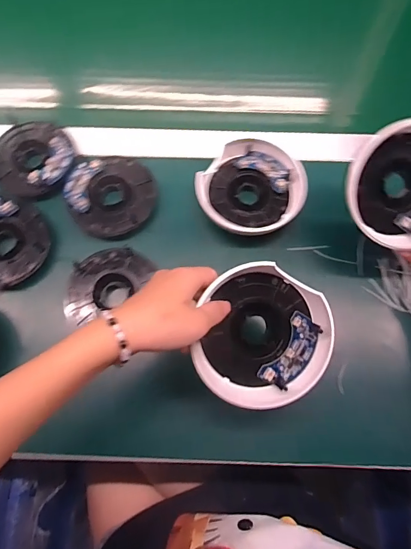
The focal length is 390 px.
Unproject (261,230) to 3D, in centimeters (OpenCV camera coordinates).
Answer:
(6.2, -5.0, 43.8)

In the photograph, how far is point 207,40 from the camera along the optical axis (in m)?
0.945

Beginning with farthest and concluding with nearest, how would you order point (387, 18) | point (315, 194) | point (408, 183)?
point (387, 18) → point (315, 194) → point (408, 183)

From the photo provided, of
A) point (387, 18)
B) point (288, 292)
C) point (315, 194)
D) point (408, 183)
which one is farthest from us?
point (387, 18)

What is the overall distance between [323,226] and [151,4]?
780 mm

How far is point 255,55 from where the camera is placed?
0.937 metres

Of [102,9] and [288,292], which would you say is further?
[102,9]

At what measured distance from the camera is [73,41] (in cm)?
94.1

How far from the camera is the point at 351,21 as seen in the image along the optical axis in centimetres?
81.2

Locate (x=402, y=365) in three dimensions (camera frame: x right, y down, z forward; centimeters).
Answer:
(21.1, 9.8, 42.1)

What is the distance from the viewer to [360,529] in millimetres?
845

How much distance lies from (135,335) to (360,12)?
866 mm

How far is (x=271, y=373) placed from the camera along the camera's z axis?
333 mm

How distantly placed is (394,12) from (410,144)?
639mm

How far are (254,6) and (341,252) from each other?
71.8 cm

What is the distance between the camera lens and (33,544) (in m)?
0.572

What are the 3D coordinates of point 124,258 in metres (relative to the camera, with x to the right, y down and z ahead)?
(-0.091, -0.017, 0.439)

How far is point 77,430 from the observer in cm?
40.2

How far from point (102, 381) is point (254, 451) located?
182mm

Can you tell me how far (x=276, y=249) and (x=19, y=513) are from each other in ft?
1.624

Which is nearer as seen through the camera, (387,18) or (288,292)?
(288,292)

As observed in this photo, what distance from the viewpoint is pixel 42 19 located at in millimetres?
899

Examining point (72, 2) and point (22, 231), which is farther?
point (72, 2)
